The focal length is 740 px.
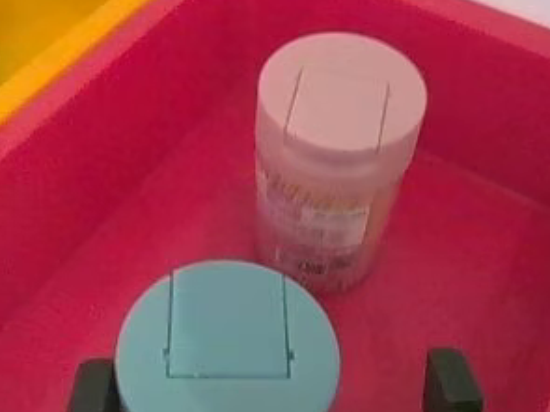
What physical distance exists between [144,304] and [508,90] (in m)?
0.165

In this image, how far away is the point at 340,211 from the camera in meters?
0.223

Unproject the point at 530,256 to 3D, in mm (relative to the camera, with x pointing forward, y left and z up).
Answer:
(278, -95, -19)

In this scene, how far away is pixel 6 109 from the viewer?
0.724 feet

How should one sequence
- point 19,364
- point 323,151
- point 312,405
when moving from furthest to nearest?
1. point 19,364
2. point 323,151
3. point 312,405

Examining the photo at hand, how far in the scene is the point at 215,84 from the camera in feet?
1.005

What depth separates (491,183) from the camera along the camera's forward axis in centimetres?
29.8

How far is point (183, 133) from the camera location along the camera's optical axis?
0.302 metres

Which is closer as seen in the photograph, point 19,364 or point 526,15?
point 19,364

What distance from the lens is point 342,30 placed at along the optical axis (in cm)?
28.6

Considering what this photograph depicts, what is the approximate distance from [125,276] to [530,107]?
0.518 ft

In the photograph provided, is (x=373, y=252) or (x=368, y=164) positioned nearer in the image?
(x=368, y=164)

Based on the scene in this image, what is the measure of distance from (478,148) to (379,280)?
6.8 cm

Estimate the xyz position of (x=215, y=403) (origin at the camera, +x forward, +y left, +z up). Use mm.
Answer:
(152, 13, -41)

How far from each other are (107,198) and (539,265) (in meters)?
0.163

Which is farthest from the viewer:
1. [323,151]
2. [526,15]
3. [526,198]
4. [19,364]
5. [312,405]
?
[526,198]

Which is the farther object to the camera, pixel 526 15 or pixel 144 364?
pixel 526 15

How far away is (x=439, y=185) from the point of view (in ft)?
0.976

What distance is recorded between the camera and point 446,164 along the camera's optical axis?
303 mm

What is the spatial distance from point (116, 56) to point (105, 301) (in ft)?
0.280

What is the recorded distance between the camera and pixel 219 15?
285mm

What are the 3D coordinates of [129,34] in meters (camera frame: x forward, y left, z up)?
(0.246, 0.049, 0.058)

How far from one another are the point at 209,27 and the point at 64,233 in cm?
9.7
